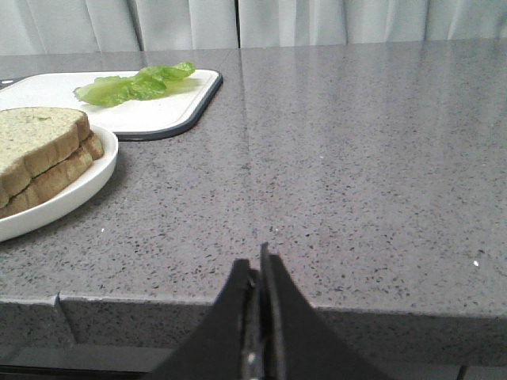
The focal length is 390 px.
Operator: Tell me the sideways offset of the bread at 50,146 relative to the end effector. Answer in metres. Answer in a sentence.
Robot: Laterally, the bread at 50,146 lies away from the gripper tips by 0.154 m to the left.
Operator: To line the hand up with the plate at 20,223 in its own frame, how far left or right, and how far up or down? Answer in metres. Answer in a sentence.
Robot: Aligning the claw with the plate at 20,223 in the tool frame takes 0.151 m to the left and 0.042 m down.
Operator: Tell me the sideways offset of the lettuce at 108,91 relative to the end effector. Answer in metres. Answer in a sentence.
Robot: Laterally, the lettuce at 108,91 lies away from the gripper tips by 0.175 m to the left.
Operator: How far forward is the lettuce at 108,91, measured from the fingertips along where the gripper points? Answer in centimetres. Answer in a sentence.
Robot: Along the tool axis, the lettuce at 108,91 sits beyond the tool tip by 37.2 cm.
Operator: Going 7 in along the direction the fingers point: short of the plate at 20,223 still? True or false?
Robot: False
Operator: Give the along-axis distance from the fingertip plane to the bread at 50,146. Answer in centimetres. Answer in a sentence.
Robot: The axial distance from the jaws to the bread at 50,146 is 18.4 cm.
